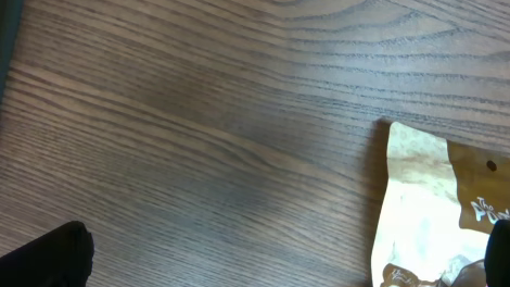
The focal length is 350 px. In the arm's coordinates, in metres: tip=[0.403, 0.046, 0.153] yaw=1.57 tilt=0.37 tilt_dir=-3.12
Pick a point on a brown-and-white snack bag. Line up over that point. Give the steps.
Brown-and-white snack bag: at (459, 187)
Spot straight below the gripper: (279, 143)
Error right in the picture ≈ 0.115 m
Error up in the picture ≈ -0.021 m
Picture right, in the arm's axes = (cos(yaw), sin(yaw)) = (cos(1.57), sin(1.57)) = (0.001, 1.000)
Picture up, in the arm's axes = (-sin(yaw), cos(yaw)) = (-1.000, 0.001)
Move = error right * picture right + error up * picture up = 0.115 * (0.001, 1.000) + (-0.021) * (-1.000, 0.001) = (0.021, 0.115) m
New position = tip + move = (0.403, 0.046) + (0.021, 0.115) = (0.424, 0.161) m
Distance to move = sqrt(0.021^2 + 0.115^2) = 0.117 m
Lined up before moving (within 0.02 m)? 0.117 >= 0.02, so no
